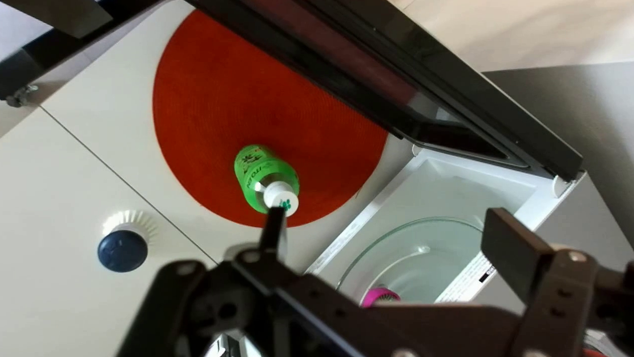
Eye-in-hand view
Is the bottle at (255,170) in excess of 90 centimetres from the lens? Reply YES or NO.
Answer:
NO
Report the depth value at the dark blue-topped brush at (122,250). In centimetres, please. Number only.
Answer:
47.0
If I'm looking through this camera, how far away is the spot at (582,308) in centimetres? Number only.
Answer:
8.6
Note to self: check how much farther the spot at (552,210) is from the camera than the spot at (187,335). In centimetres, please. Number only.
Answer:
26.9
Looking at this photo, what's the depth of the spot at (258,13) in centimetres? Number only.
Answer:
48.1
Guess how far the spot at (92,273) is from the lens. In centimetres, please. Number only.
Answer:
53.9
Camera-to-spot at (78,146) range in centimetres? Number only.
Answer:
49.9
Along the viewing direction, how far away is the spot at (502,54) in centimetres? Number only.
Answer:
54.0
